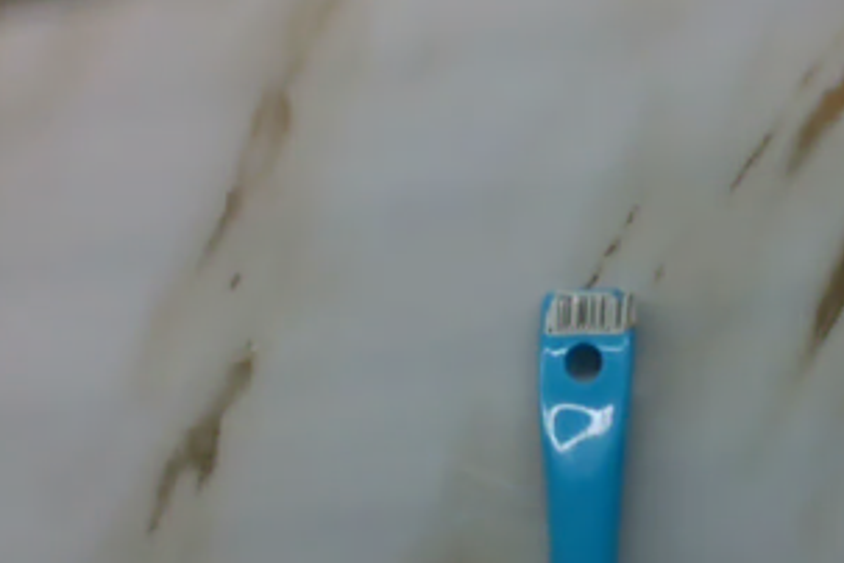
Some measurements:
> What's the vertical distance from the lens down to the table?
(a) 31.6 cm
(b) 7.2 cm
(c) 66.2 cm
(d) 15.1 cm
(a)
